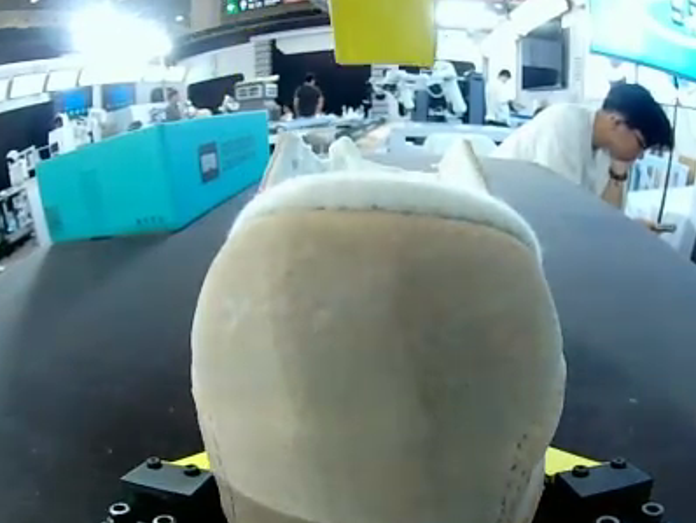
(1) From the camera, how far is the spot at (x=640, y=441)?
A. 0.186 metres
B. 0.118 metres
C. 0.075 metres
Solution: B. 0.118 metres
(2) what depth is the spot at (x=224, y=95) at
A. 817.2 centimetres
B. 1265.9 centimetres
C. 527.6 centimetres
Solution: C. 527.6 centimetres
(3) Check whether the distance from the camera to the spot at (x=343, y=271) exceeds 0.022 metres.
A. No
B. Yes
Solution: B. Yes
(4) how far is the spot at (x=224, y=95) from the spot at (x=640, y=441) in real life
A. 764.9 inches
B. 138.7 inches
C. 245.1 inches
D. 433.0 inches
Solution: C. 245.1 inches
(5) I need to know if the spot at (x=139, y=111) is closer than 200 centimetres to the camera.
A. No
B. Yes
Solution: A. No
